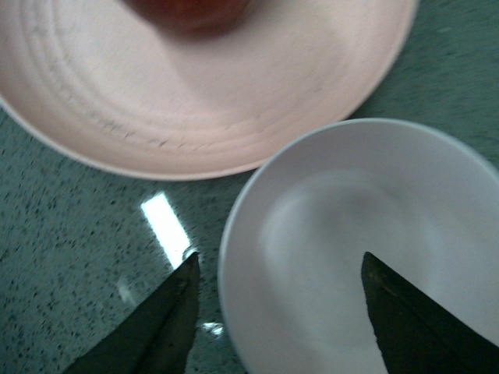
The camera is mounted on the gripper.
How distant is the plate at (134,100) from the gripper fingertips? 122 mm
